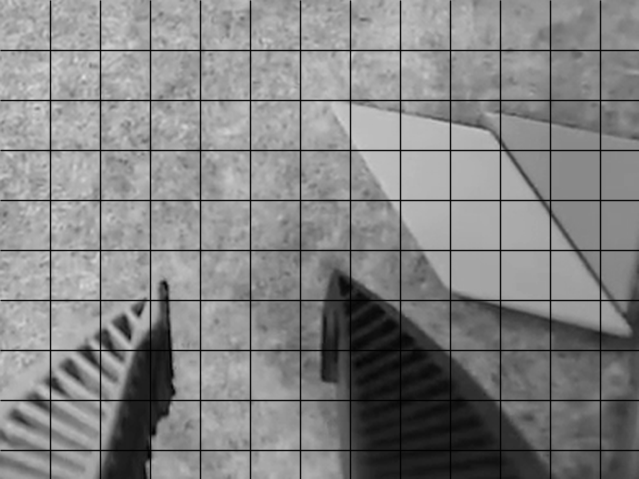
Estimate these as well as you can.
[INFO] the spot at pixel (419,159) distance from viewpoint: 6 in
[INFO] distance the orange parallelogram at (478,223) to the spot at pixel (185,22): 3 in
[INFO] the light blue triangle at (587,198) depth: 6 in
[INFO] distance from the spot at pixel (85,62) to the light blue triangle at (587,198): 5 in
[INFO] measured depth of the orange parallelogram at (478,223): 6 in
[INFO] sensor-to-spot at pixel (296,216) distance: 6 in
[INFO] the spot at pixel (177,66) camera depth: 7 in
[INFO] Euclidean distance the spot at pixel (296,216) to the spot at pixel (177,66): 2 in
